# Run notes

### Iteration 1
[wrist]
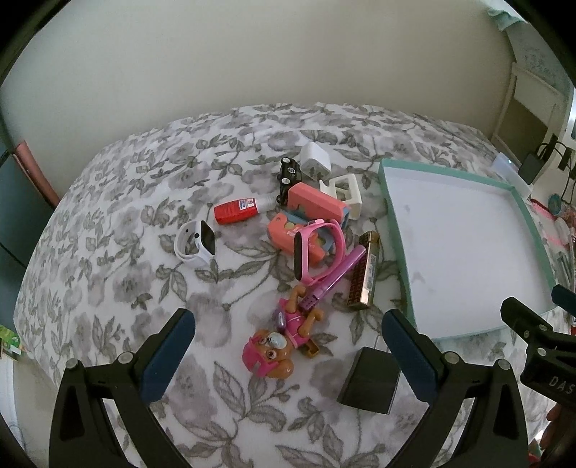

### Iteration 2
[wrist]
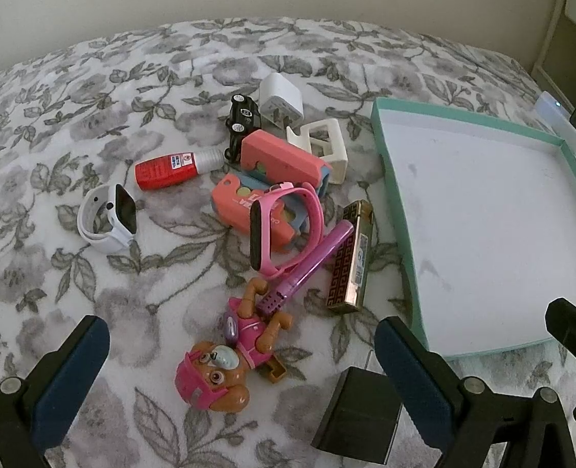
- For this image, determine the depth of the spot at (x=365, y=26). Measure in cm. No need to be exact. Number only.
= 43
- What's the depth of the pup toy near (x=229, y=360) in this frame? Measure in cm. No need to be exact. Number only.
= 16
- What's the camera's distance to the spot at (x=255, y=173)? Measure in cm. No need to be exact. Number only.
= 24
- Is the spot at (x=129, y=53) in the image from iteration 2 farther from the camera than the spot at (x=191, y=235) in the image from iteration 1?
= yes
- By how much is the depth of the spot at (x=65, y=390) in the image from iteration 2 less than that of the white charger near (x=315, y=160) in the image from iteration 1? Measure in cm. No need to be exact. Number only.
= 20
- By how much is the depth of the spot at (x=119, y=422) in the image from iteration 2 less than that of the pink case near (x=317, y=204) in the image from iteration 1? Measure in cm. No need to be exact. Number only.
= 7
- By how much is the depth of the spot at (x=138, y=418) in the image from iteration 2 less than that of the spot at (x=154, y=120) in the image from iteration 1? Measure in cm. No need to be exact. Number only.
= 36
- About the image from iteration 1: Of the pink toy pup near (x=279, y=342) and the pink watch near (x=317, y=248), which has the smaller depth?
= pink toy pup
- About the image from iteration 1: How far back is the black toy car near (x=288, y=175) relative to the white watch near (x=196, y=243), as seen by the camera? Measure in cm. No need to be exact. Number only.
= 4
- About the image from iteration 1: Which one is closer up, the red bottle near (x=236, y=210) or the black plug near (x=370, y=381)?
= black plug
